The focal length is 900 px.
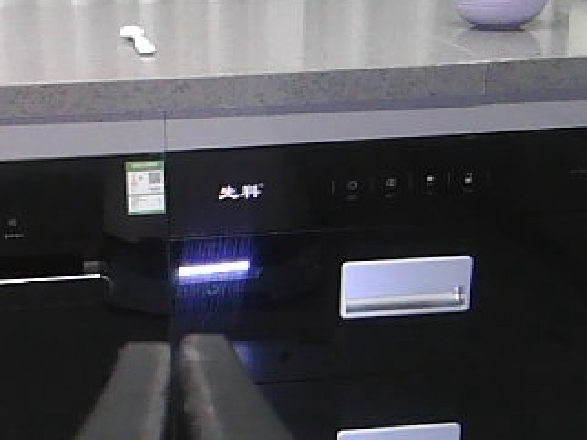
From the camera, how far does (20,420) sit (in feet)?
3.573

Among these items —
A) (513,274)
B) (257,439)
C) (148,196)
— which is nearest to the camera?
(257,439)

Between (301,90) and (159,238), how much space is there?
9.26 inches

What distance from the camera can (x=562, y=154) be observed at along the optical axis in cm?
112.3

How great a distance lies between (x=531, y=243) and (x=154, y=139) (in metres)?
0.482

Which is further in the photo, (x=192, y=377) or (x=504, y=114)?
(x=504, y=114)

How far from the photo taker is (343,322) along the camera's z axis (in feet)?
3.748

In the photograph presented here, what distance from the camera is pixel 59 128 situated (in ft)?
3.215

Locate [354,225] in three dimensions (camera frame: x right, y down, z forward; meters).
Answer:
(0.072, 0.006, 1.101)

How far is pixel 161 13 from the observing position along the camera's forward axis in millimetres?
1427

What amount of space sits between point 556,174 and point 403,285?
0.223 metres

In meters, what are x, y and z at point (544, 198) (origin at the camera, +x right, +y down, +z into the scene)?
(0.297, -0.028, 1.141)

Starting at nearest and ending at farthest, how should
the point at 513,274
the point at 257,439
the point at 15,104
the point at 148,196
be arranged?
the point at 257,439 < the point at 15,104 < the point at 148,196 < the point at 513,274

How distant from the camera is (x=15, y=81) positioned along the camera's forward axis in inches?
37.62

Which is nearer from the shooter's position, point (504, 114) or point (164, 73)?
point (164, 73)

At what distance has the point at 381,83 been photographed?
1.033 meters

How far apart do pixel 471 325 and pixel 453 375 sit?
0.073m

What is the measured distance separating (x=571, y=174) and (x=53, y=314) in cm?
63.8

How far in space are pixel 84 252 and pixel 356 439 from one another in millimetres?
441

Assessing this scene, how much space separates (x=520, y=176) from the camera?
3.683 feet

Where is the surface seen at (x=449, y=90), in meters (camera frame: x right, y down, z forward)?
(0.175, -0.148, 1.053)

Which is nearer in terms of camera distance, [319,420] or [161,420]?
[161,420]

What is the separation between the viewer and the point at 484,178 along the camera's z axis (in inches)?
43.74
